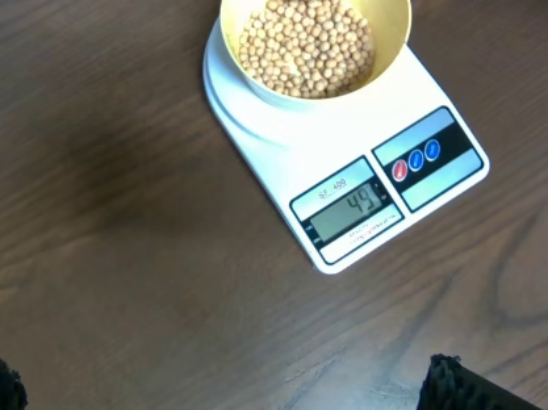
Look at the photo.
To be level with the white digital kitchen scale @ column 359, row 166, the gripper must still advance 0.233 m.
To be level with the display @ column 359, row 204, the gripper must still advance 0.220 m.
The TCP must translate sideways to align with the display @ column 359, row 204, by 0.099 m to the right.
Compared with the jaws, the white digital kitchen scale @ column 359, row 166 is off to the right.
